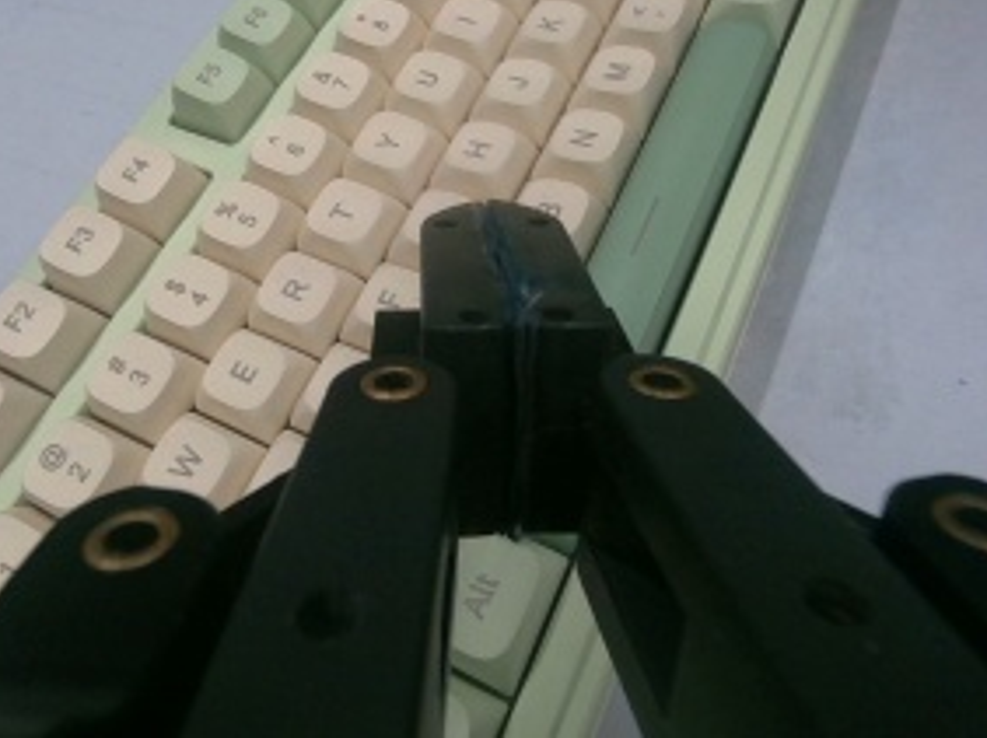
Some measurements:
The long green space bar located at column 694, row 145 would end up on which side, left or right, if the picture were turned through 360°? -> right
Say someone nudges the long green space bar located at column 694, row 145 straight away from the middle of the picture. Would it slide left or right? -> right
